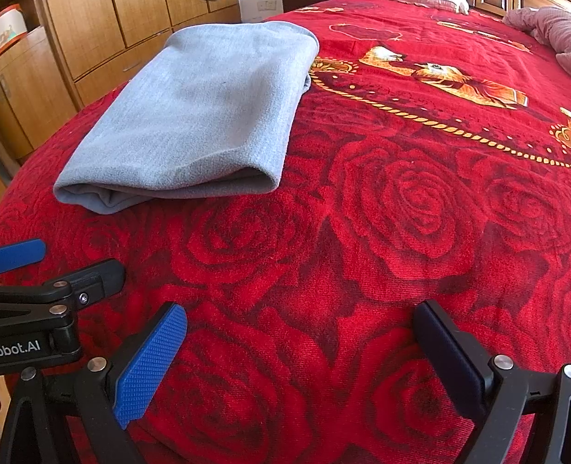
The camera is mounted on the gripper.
Okay, point (362, 288) versus point (136, 199): which one's closer to the camera? Answer in a sentence. Comparing how far point (362, 288) and point (136, 199) are from the camera, the nearer is point (362, 288).
Where along the depth axis is point (323, 424), counting from the camera? Use meters. Answer in a sentence. The z-distance from the camera to point (323, 424) is 0.081 metres.
In this picture, how far from the camera is point (440, 175)? Use meters. Answer in a sentence. The estimated depth of point (440, 175) from the camera is 0.141 metres.
How far off is point (259, 230) from whoever took this picture? Use meters. Answer in a sentence. Along the camera's viewing axis, point (259, 230) is 0.131 metres out.
the depth at point (261, 130)? Use meters. Answer in a sentence. The z-distance from the camera to point (261, 130) is 0.111 metres.
Taking depth into account, what's the distance between point (440, 175) and point (398, 281)? Use meters. Answer in a sentence. The real-world distance between point (440, 175) and point (398, 281) is approximately 0.074 metres.
Calculate the distance from point (323, 424) to point (259, 230). Use meters. Answer in a sentence. As the crow flies, point (323, 424) to point (259, 230) is 0.087 metres.
Looking at this photo, what's the depth of point (398, 281)? Use meters. Answer in a sentence. From the lens, point (398, 281) is about 0.108 metres away.
